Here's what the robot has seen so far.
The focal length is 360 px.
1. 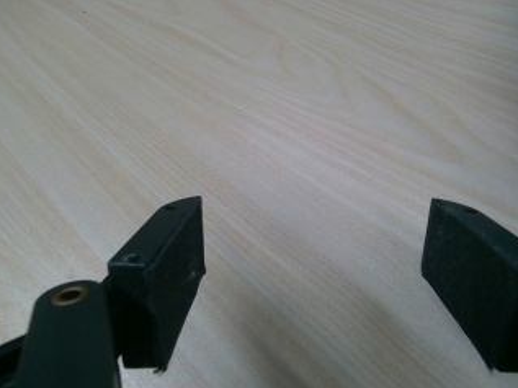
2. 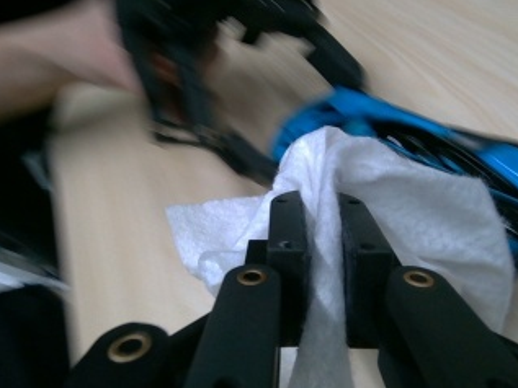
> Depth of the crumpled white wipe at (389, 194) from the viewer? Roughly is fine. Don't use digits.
eleven centimetres
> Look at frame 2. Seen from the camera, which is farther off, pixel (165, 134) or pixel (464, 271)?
pixel (165, 134)
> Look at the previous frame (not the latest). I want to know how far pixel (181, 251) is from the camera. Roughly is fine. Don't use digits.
eight centimetres
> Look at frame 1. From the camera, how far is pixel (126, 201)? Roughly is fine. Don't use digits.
sixteen centimetres
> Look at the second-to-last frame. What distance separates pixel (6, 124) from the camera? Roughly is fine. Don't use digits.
nineteen centimetres
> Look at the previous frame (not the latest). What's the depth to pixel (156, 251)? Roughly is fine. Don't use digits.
seven centimetres
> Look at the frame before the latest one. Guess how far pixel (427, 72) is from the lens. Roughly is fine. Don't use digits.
eighteen centimetres
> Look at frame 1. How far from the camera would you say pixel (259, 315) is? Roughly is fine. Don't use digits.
twelve centimetres
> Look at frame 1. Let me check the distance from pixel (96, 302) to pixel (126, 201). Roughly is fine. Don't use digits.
ten centimetres
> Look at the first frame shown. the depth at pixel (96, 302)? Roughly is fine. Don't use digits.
six centimetres
